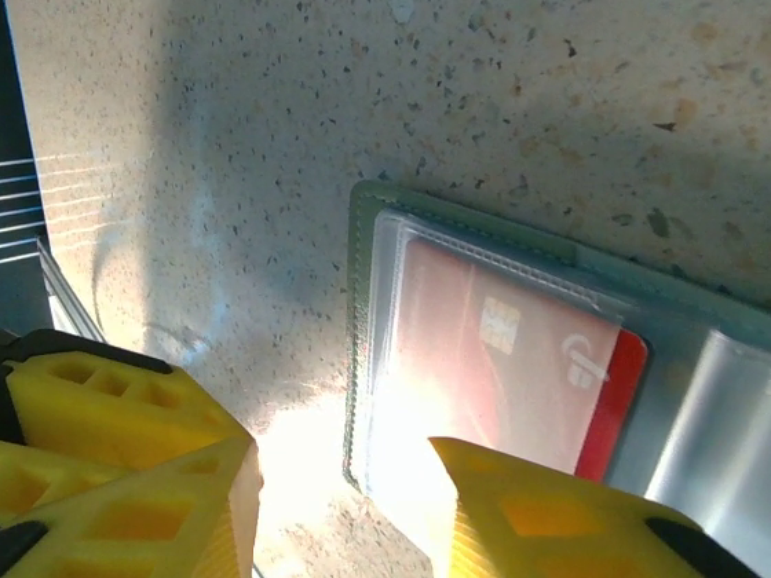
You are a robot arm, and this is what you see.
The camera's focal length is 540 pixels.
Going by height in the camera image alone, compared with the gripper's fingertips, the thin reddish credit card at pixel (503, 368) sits higher.
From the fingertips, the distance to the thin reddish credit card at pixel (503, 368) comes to 0.042m.
